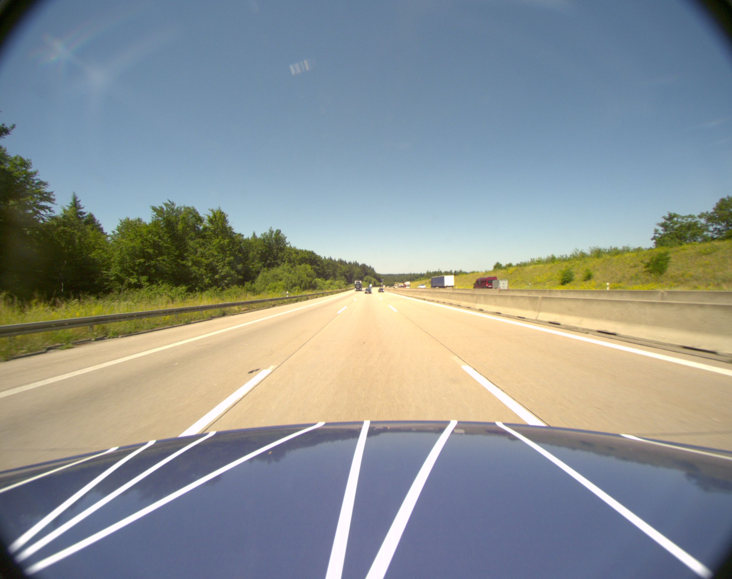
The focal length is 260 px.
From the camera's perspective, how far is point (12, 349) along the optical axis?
6768 mm

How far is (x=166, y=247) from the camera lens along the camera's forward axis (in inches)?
1418

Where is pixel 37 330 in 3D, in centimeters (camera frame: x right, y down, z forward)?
(-939, 108, 731)

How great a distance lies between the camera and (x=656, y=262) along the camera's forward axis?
29854 mm

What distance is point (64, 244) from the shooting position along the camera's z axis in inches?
1366

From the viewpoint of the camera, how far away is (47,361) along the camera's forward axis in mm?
6780

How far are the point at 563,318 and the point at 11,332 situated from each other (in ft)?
54.0

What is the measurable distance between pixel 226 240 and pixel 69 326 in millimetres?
46308

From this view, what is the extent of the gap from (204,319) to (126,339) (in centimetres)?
491

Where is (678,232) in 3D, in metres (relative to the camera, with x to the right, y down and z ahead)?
(61.74, -11.78, 51.00)

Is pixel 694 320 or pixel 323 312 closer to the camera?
pixel 694 320

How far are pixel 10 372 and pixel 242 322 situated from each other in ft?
26.6

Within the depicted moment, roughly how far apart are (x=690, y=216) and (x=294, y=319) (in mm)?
78028

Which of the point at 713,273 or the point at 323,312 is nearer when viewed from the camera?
the point at 323,312

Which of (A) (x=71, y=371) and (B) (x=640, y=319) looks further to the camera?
(B) (x=640, y=319)

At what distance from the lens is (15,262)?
28061 mm

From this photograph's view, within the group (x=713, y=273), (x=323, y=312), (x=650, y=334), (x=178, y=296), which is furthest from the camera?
(x=713, y=273)

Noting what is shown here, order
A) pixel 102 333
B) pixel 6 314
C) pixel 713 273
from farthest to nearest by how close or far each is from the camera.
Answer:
pixel 713 273 > pixel 102 333 > pixel 6 314

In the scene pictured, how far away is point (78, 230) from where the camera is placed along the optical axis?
35097 millimetres

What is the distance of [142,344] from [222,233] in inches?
1915

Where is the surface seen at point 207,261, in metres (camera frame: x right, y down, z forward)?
(-25.98, -4.91, 41.66)

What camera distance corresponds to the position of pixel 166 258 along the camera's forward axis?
112 ft

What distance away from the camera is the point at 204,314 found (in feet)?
49.9
